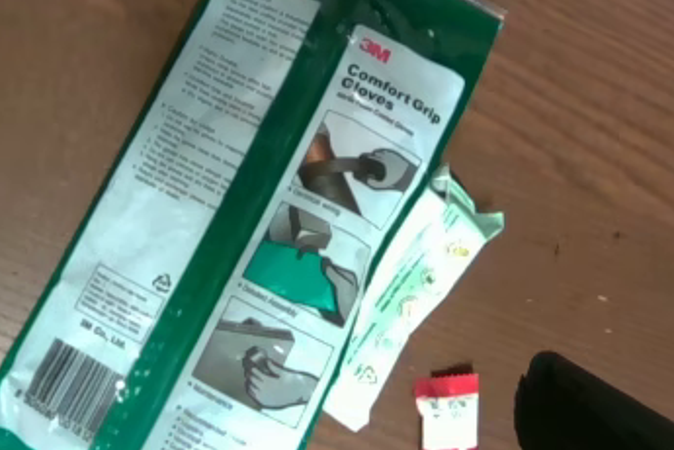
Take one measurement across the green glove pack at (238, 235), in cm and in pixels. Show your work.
Real size ≈ 12.7 cm
Edge pixels: (112, 170), (361, 298)
Apparent size = sqrt((361 - 112)^2 + (298 - 170)^2) = 280 px
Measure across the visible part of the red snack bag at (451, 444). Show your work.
Real size ≈ 2.7 cm
Edge pixels: (423, 444), (476, 444)
Apparent size = 476 - 423 = 53 px
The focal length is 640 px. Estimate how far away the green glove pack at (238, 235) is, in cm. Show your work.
Depth = focal length * real size / apparent size = 640 * 12.7 / 280 = 29.0 cm
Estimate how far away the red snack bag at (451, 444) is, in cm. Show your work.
Depth = focal length * real size / apparent size = 640 * 2.7 / 53 = 32.6 cm
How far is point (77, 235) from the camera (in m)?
0.29
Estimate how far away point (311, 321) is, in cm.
27.8
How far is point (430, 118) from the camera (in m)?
0.30
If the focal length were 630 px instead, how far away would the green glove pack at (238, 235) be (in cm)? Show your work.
Depth = focal length * real size / apparent size = 630 * 12.7 / 280 = 28.6 cm
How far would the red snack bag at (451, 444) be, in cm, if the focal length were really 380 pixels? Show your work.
Depth = focal length * real size / apparent size = 380 * 2.7 / 53 = 19.4 cm
